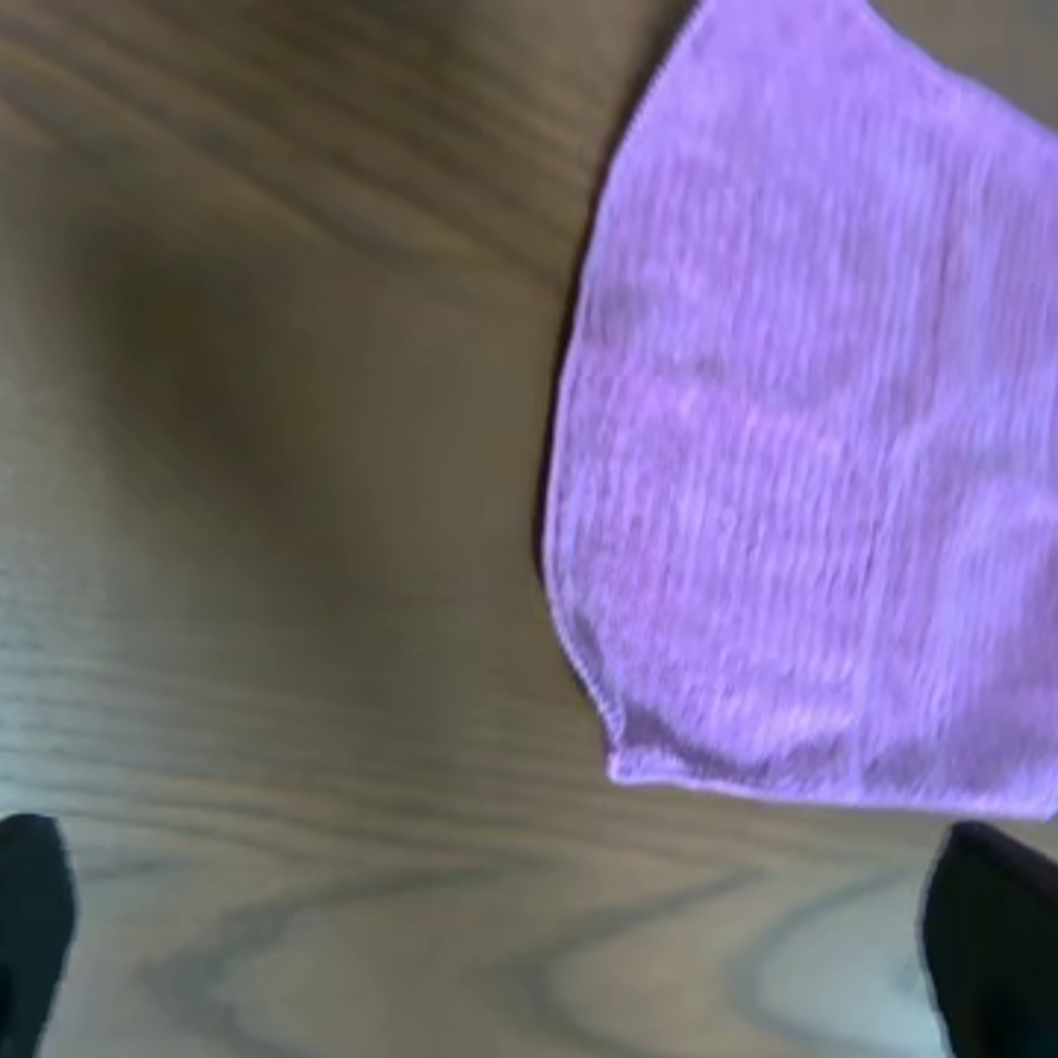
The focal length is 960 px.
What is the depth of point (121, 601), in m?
0.256
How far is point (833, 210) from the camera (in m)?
0.358
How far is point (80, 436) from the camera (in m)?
0.250
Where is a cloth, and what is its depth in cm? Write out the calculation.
Position in the image: (883, 274)
Edges: (763, 797), (938, 69)
Size in the image = sqrt((938 - 763)^2 + (797 - 69)^2) = 749 px
Real size ≈ 29.4 cm
Depth = focal length * real size / size in the image = 960 * 29.4 / 749 = 37.7 cm
